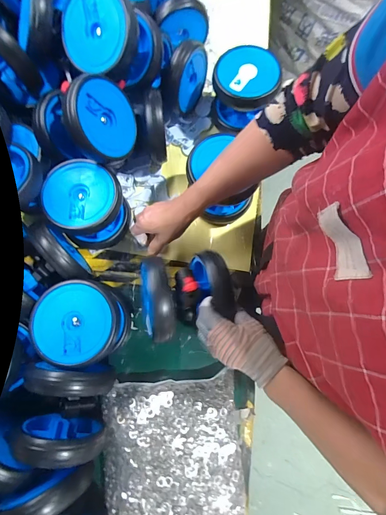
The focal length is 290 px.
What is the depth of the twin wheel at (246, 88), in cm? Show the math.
Edges: (238, 45), (238, 131)
Actual span ≈ 17.8 cm
Span in the image = 131 - 45 = 86 px
Depth = focal length · actual span / span in the image = 290 · 17.8 / 86 = 60.0 cm
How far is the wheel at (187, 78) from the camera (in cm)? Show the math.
Edges: (196, 41), (175, 115)
Actual span ≈ 16.0 cm
Span in the image = √((196 - 175)² + (115 - 41)²) = 77 px
Depth = focal length · actual span / span in the image = 290 · 16.0 / 77 = 60.3 cm
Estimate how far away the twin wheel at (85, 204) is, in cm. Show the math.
Edges: (85, 159), (85, 248)
Actual span ≈ 16.7 cm
Span in the image = 248 - 159 = 89 px
Depth = focal length · actual span / span in the image = 290 · 16.7 / 89 = 54.4 cm
